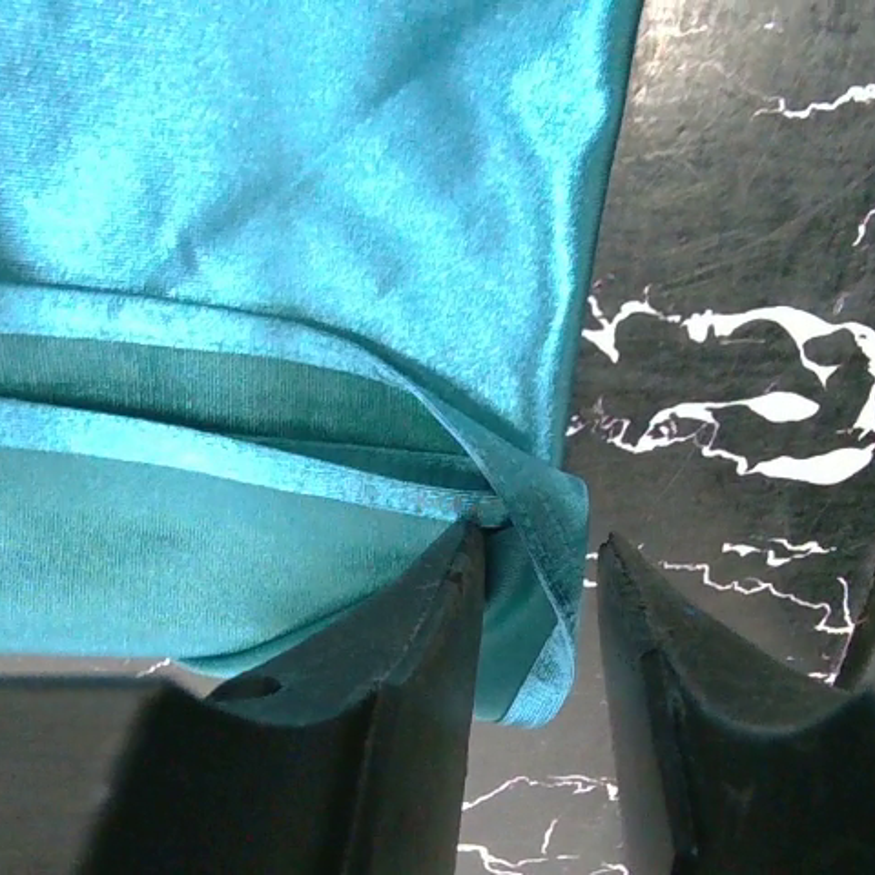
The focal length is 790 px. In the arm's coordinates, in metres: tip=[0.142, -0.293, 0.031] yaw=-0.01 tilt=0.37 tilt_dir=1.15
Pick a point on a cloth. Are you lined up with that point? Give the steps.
Cloth: pixel (195, 228)
Where the gripper would land: (536, 538)
Error right in the image: about -0.052 m
Error up in the image: about 0.057 m
Image right, in the arm's axes = (cos(yaw), sin(yaw)) = (cos(-0.01), sin(-0.01)) = (1.000, -0.010)
Image up, in the arm's axes = (-sin(yaw), cos(yaw)) = (0.010, 1.000)
Move = error right * image right + error up * image up = -0.052 * (1.000, -0.010) + 0.057 * (0.010, 1.000) = (-0.051, 0.058) m
Goal = tip + move = (0.142, -0.293) + (-0.051, 0.058) = (0.091, -0.235) m
Distance to move = sqrt((-0.051)^2 + 0.058^2) = 0.077 m
Lined up (within 0.02 m)? 0.077 >= 0.02, so no
